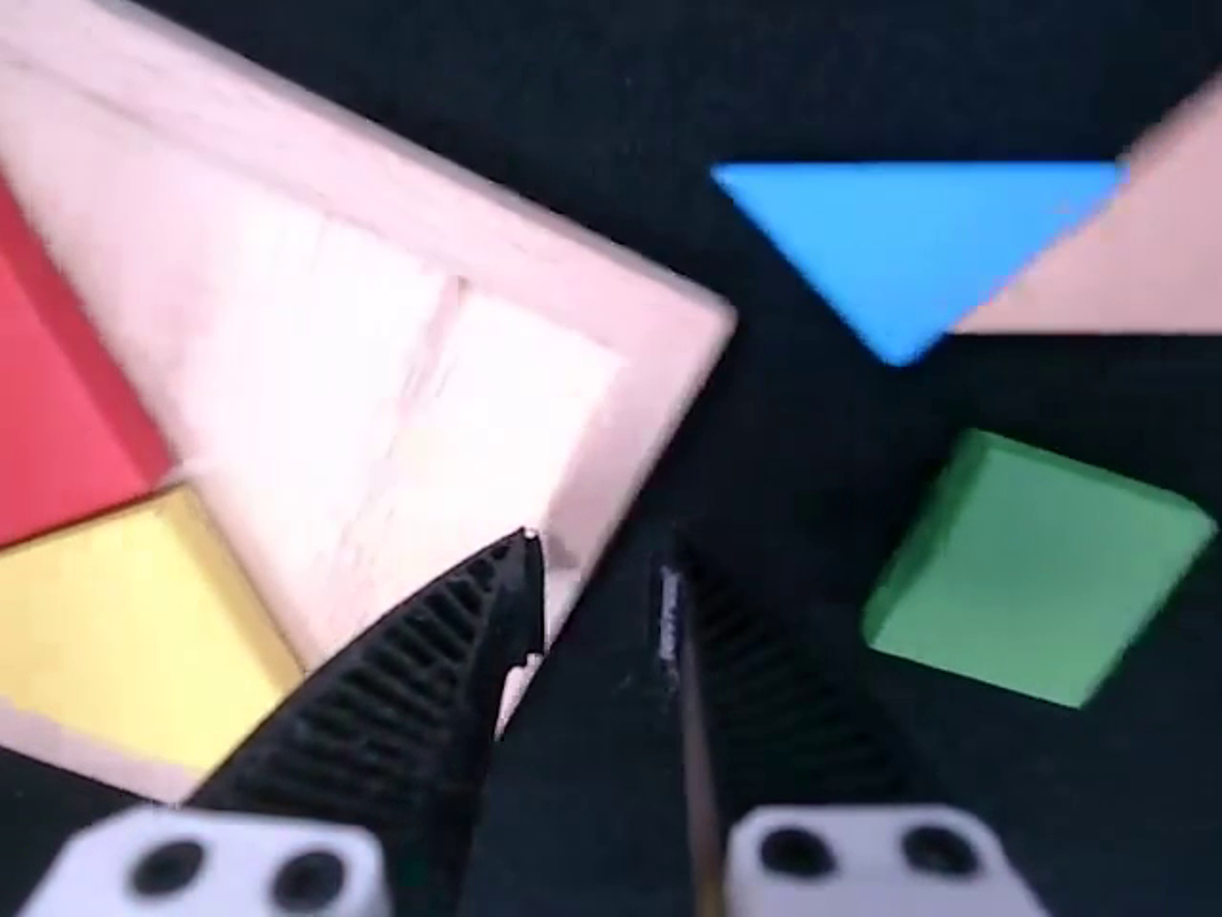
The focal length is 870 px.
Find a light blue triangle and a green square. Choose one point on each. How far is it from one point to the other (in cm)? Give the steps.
Light blue triangle: at (917, 230), depth ≈ 10.6 cm
Green square: at (1041, 562), depth ≈ 12.3 cm
Difference in the image plane ≈ 4.9 cm
Depth difference = 12.3 - 10.6 = 1.7 cm
Total distance = sqrt(difference in the image plane^2 + depth difference^2) = sqrt(4.9^2 + 1.7^2) = 5.2 cm
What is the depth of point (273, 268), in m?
0.118
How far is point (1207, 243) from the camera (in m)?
0.105
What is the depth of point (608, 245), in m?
0.112
